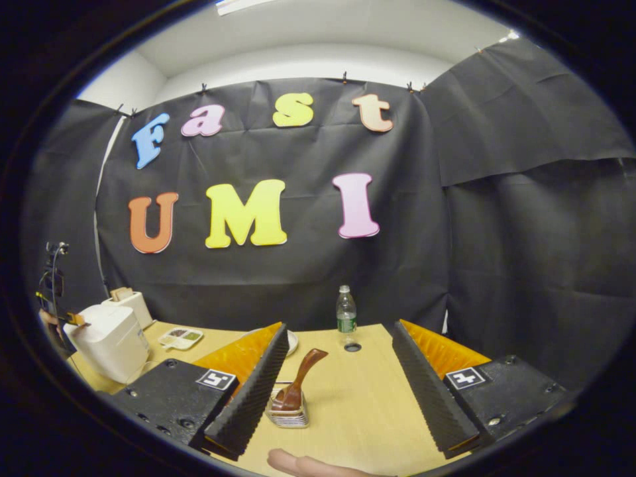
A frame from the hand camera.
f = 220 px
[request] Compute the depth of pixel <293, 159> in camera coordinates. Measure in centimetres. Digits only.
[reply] 87.6
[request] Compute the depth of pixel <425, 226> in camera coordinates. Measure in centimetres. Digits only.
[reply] 85.5
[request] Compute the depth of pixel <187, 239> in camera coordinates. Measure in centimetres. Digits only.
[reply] 81.5
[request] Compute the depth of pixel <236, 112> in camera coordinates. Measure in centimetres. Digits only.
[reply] 85.4
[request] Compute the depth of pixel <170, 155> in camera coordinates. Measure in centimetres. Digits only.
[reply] 80.2
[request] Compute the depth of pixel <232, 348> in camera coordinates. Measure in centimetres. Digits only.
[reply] 10.7
